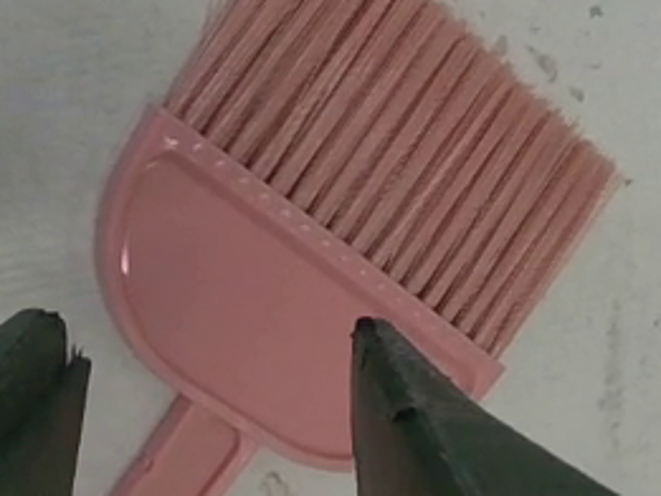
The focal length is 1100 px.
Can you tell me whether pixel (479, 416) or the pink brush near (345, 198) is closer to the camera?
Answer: pixel (479, 416)
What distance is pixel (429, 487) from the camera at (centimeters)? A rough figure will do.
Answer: 9 cm
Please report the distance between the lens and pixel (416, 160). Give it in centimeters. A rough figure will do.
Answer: 28 cm
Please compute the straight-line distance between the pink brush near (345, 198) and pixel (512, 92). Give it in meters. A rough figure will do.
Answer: 0.05 m
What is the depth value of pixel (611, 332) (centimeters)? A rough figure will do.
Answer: 33 cm
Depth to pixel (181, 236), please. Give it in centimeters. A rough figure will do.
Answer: 26 cm
